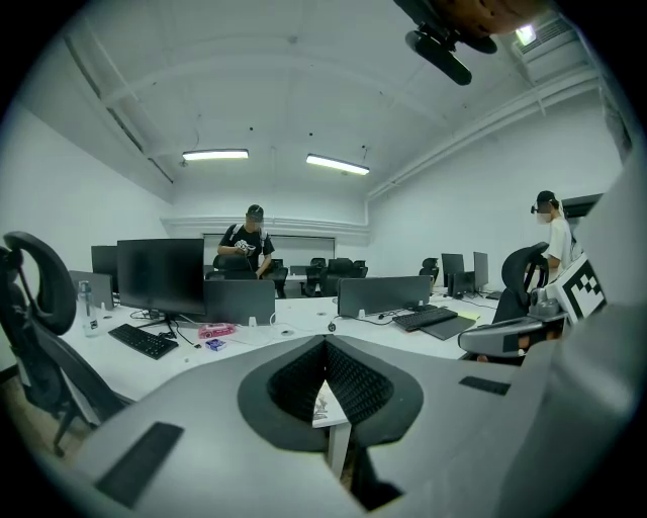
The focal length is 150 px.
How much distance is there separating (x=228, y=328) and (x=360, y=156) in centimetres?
367.8

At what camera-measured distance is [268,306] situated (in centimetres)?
78.5

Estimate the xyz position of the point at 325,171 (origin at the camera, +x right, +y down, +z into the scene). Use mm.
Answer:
(46, -2213, 3436)

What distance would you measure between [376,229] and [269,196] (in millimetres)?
2810

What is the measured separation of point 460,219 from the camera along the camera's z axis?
183.6 cm

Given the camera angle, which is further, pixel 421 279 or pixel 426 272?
pixel 426 272

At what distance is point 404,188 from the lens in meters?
2.901

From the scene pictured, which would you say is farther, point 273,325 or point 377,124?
point 377,124

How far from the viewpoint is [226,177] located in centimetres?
304.1

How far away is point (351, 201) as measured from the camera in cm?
387.9

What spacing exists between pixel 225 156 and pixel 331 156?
208.1cm

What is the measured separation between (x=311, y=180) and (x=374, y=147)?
5.509 ft

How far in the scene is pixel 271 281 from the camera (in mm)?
790

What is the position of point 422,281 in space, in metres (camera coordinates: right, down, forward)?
(0.771, 0.159, 1.066)

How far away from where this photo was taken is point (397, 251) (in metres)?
3.125

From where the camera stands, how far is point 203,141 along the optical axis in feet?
6.715

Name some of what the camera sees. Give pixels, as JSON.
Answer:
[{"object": "book", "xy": [325, 407]}]

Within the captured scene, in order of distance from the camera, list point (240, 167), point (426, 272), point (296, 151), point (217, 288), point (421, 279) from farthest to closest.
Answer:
1. point (240, 167)
2. point (296, 151)
3. point (426, 272)
4. point (421, 279)
5. point (217, 288)
